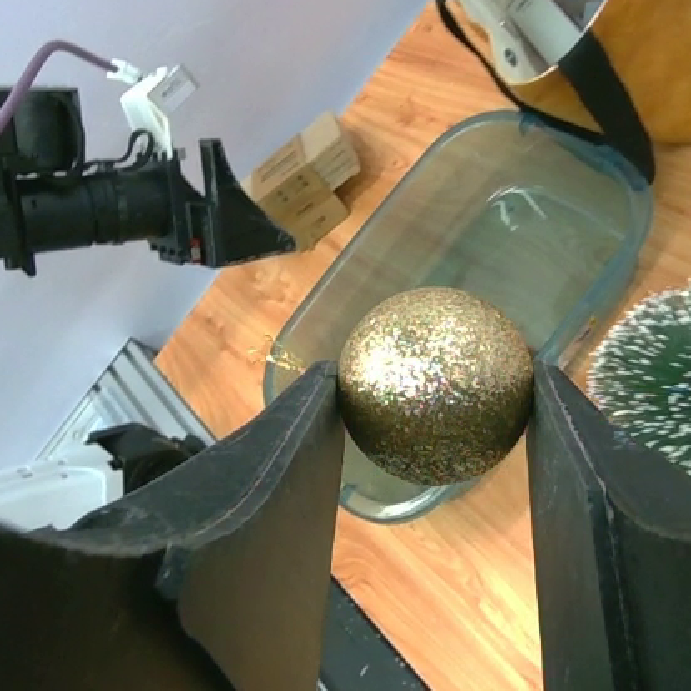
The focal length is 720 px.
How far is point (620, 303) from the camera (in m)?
0.618
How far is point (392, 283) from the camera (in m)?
0.753
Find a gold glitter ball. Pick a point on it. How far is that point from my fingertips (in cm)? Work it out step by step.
Where the fingertips would meet: at (403, 374), depth ≈ 14.9 cm
Gold glitter ball: at (437, 358), depth ≈ 13.0 cm
Ahead = object depth - fingertip depth = 13.0 - 14.9 = -1.9 cm
Right of the fingertips ≈ 0.7 cm
Down from the fingertips ≈ -0.5 cm
Straight-line distance = sqrt(ahead^2 + right^2 + down^2) = sqrt((-1.9)^2 + 0.7^2 + (-0.5)^2) = 2.1 cm
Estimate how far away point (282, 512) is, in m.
0.084
